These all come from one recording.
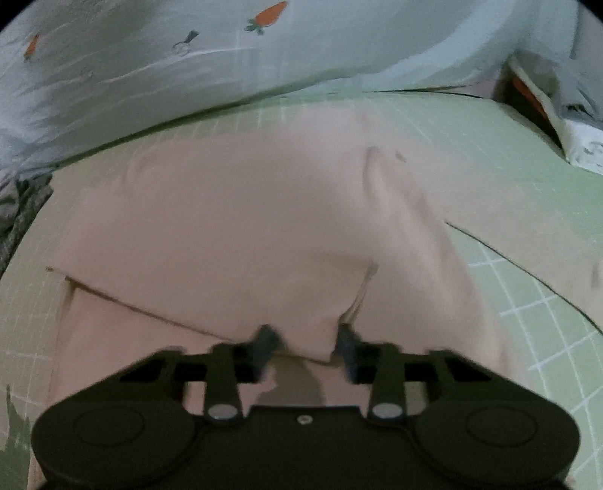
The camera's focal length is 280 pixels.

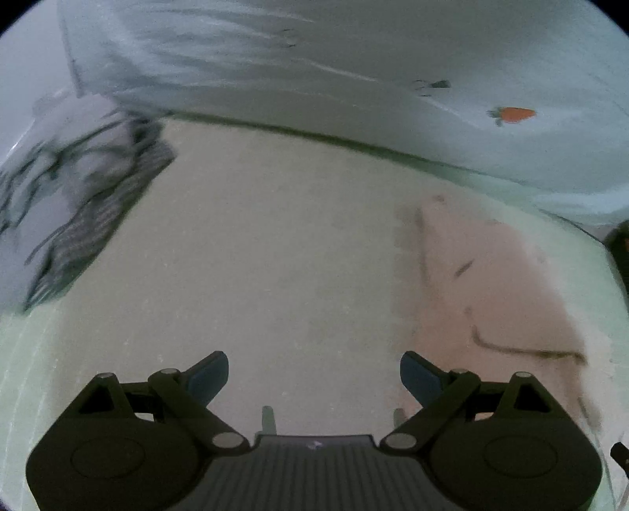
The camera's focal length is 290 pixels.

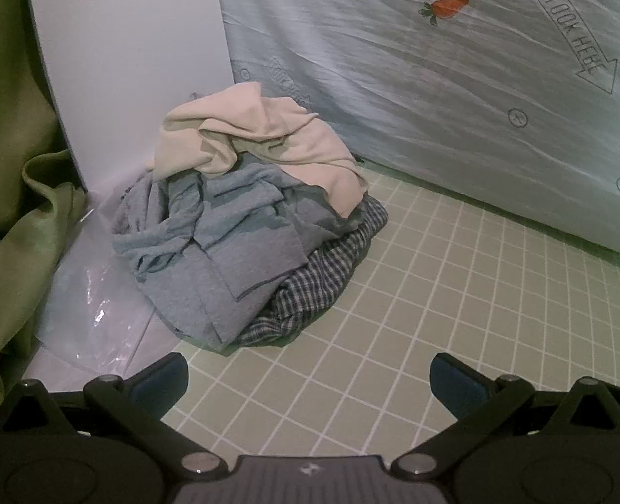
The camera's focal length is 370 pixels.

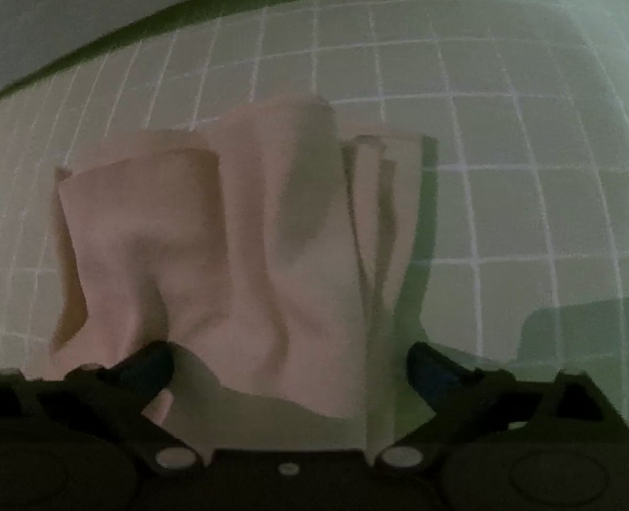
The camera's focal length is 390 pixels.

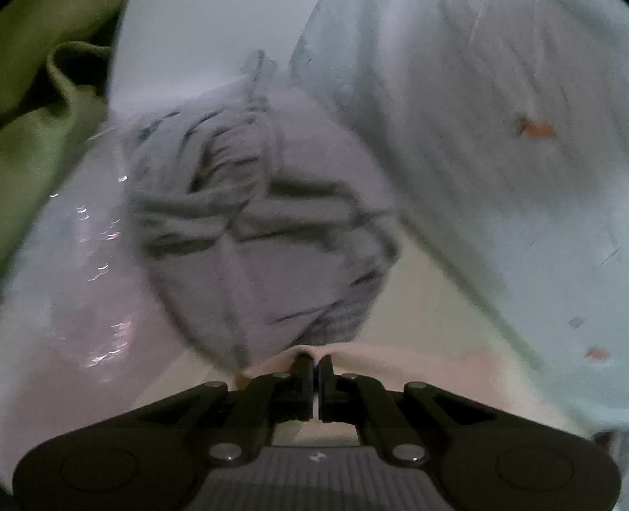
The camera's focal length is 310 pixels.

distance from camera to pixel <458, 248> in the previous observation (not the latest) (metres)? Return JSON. {"answer_m": 0.165}
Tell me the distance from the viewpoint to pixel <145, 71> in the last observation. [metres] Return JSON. {"answer_m": 0.294}
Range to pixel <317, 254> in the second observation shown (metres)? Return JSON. {"answer_m": 0.304}
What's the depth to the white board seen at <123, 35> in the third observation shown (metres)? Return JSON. {"answer_m": 0.445}
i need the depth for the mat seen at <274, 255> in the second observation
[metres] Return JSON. {"answer_m": 0.295}
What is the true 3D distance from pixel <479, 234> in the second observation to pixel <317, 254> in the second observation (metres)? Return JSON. {"answer_m": 0.242}
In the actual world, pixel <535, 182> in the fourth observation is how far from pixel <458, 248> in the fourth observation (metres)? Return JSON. {"answer_m": 0.054}
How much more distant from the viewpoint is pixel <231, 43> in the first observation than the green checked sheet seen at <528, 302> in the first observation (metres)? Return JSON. {"answer_m": 0.148}
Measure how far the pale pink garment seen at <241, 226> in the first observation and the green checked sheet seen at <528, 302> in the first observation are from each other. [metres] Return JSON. {"answer_m": 0.239}
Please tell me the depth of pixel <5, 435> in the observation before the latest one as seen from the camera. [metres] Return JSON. {"answer_m": 0.048}
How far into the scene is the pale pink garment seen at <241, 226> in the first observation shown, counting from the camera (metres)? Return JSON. {"answer_m": 0.230}
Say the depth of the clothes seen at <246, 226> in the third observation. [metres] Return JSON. {"answer_m": 0.401}
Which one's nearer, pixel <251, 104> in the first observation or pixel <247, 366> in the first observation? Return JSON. {"answer": "pixel <247, 366> in the first observation"}
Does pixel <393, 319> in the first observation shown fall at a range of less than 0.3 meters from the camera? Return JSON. {"answer": true}
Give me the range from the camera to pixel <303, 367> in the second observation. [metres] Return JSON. {"answer_m": 0.236}
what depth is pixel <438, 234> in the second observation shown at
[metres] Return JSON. {"answer_m": 0.351}
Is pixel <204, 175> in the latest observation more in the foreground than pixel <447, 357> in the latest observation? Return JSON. {"answer": true}
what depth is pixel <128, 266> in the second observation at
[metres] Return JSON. {"answer_m": 0.260}
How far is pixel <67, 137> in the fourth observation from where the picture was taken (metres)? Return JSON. {"answer_m": 0.284}
